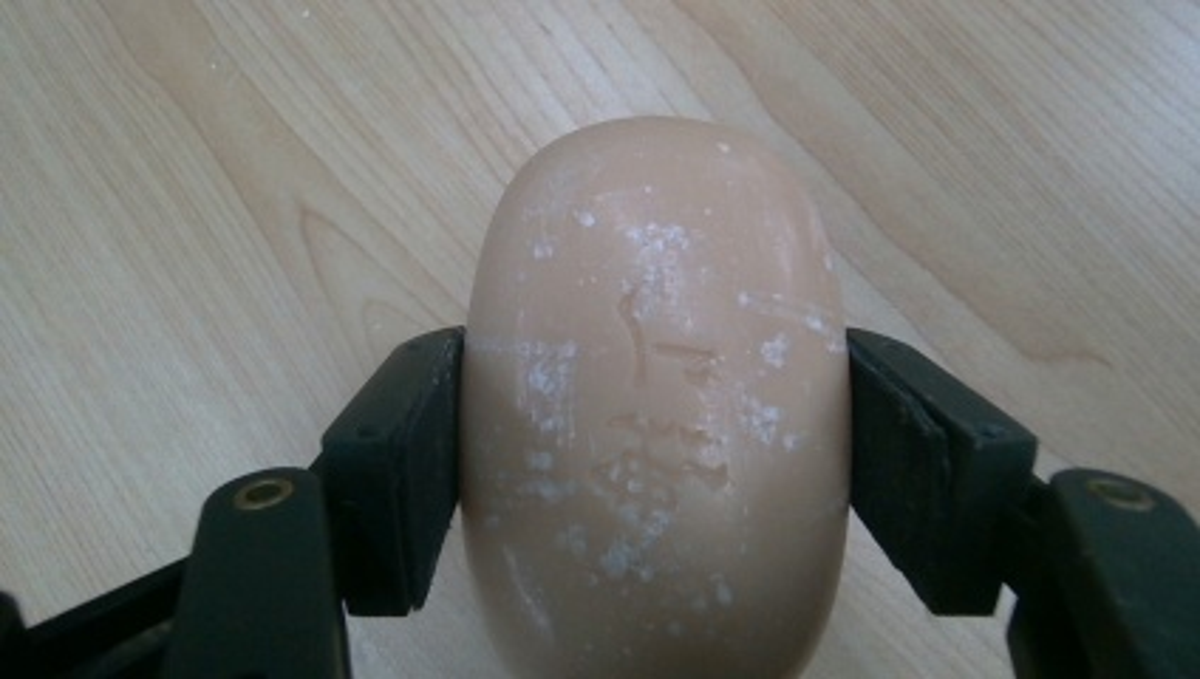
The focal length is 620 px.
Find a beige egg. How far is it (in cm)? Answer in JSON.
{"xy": [655, 380], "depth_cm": 7.0}
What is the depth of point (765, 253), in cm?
7.5
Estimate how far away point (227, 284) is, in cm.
16.1
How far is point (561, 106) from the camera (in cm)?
16.2
